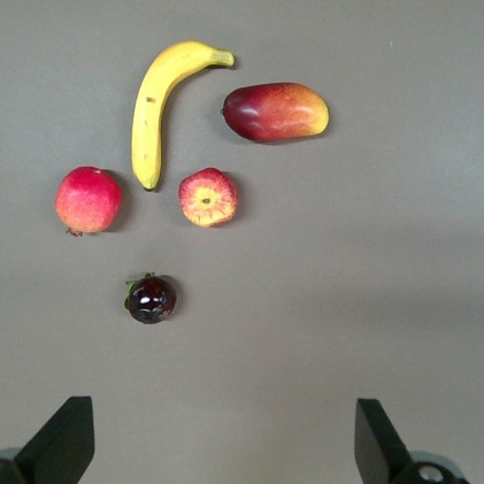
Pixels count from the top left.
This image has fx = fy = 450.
Question: How far away along the pointing direction is the plain pinkish-red round fruit from the gripper fingertips?
Answer: 36.0 cm.

Question: What distance lies between the fruit group near <283, 110> and the tips of the gripper?
Answer: 40.7 cm.

Question: Need to know: does aligning with the plain pinkish-red round fruit require a leftward move of the jaws?
Answer: Yes.

